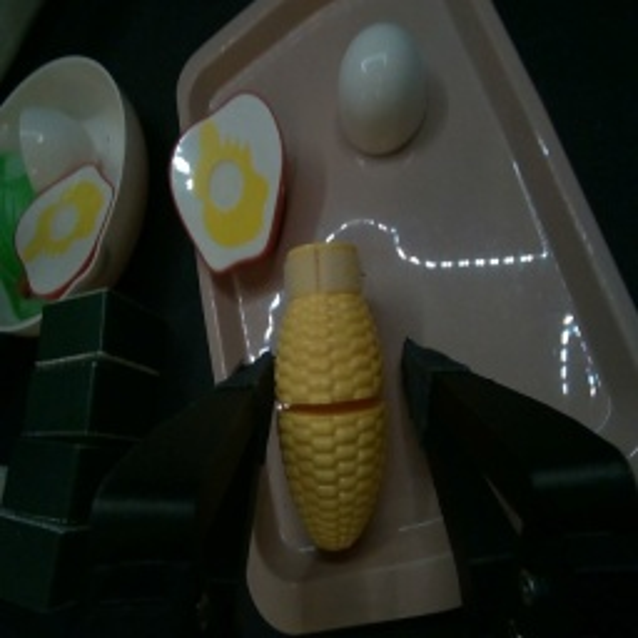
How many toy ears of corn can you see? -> Just one.
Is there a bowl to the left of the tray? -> Yes, there is a light-coloured bowl to the left of the tray.
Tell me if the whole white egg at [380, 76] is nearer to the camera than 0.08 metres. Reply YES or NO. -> NO
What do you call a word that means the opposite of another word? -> A word that means the opposite of another is called an antonym.
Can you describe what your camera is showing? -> In a dim scene, your dark gripper jaws are on either side of a yellow toy corn over a pinkish tray that also holds a white egg and a toy piece with a yellow and white design, with a bowl of toy food and some stacked dark green blocks to the left.
